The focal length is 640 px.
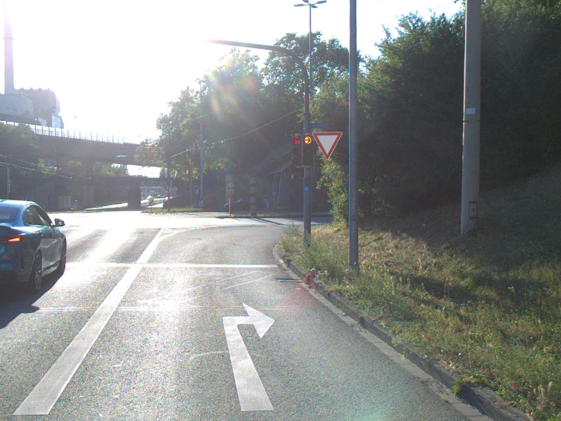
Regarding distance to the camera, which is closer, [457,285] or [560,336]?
[560,336]

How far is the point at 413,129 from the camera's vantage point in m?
18.7

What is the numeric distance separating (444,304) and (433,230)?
6.50 metres

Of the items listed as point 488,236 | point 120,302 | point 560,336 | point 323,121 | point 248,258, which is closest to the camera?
point 560,336

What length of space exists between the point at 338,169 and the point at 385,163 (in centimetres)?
246

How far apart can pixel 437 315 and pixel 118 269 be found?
8.32 metres

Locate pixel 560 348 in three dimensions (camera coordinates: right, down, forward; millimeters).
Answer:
(2667, 1259, 6256)

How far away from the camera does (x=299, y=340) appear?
7.10 m

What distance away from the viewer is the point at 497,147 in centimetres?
1747

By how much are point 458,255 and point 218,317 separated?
5.63 metres

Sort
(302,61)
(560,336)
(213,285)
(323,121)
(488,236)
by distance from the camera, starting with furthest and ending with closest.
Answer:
(323,121)
(302,61)
(488,236)
(213,285)
(560,336)

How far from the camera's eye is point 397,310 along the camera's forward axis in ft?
26.7

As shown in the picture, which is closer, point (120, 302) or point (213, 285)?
point (120, 302)

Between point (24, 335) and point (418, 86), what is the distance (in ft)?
47.9

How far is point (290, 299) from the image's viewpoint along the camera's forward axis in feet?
32.3

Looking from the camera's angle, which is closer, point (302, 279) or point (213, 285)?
point (213, 285)

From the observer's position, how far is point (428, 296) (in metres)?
9.33

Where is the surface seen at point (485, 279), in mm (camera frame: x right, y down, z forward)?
(3088, 996, 9843)

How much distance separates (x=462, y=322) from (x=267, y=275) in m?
6.15

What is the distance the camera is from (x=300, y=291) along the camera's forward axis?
10814 mm

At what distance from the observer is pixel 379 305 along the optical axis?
8.74 metres

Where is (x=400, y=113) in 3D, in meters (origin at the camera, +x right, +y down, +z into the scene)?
(3.39, -2.61, 18.27)

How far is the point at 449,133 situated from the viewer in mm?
18174
